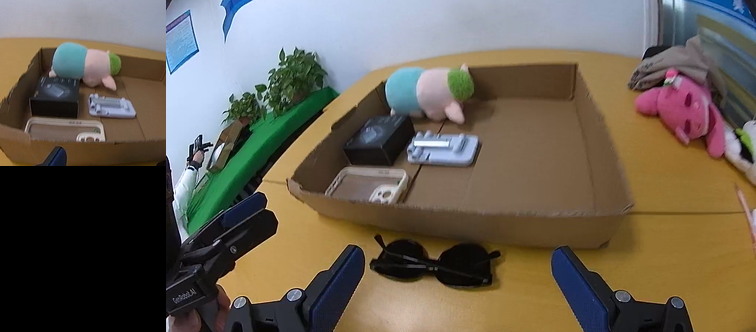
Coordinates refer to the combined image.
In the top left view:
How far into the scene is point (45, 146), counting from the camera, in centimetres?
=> Close to 18.8 centimetres.
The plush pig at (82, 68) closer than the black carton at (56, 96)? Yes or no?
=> No.
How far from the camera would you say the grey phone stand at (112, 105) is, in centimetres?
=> Around 35.3 centimetres.
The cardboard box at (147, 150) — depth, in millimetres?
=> I'd say 208 millimetres.
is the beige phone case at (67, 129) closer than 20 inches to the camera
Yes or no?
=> Yes.
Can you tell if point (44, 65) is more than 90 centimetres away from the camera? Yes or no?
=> No.
